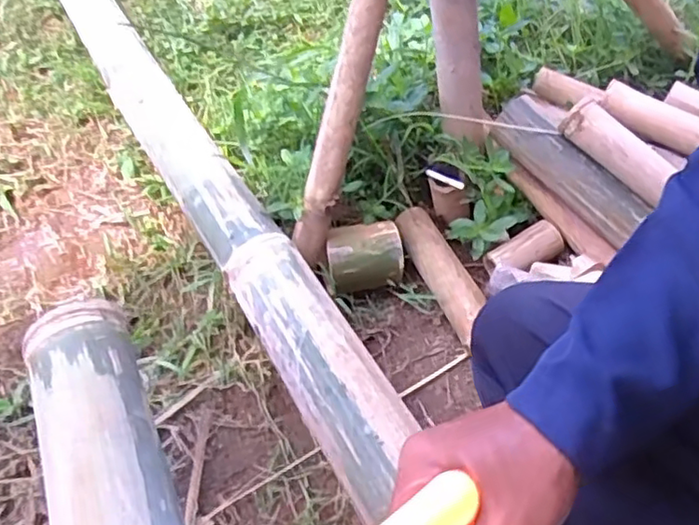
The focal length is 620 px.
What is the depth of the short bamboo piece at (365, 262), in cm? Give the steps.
Opposite edges: (326, 257), (404, 258)
Physical size ≈ 9.7 cm
Size in the image = √((404 − 326)² + (258 − 257)²) = 78 px
Depth = focal length × physical size ÷ size in the image = 620 × 9.7 ÷ 78 = 77.1 cm
